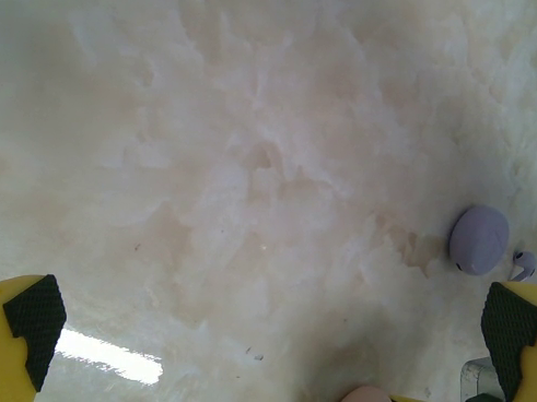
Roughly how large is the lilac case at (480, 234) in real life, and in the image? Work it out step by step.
True size ≈ 4.8 cm
Edge pixels: (462, 271), (494, 208)
Size in pixels = sqrt((494 - 462)^2 + (271 - 208)^2) = 71 px
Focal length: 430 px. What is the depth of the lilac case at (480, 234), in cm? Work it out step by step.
Distance from the camera = focal length * true size / size in pixels = 430 * 4.8 / 71 = 29.1 cm
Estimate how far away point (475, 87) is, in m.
0.277
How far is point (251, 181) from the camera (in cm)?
20.1
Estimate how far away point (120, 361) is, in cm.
18.5
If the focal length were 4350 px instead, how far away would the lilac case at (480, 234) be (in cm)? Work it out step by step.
Distance from the camera = focal length * true size / size in pixels = 4350 * 4.8 / 71 = 294.1 cm
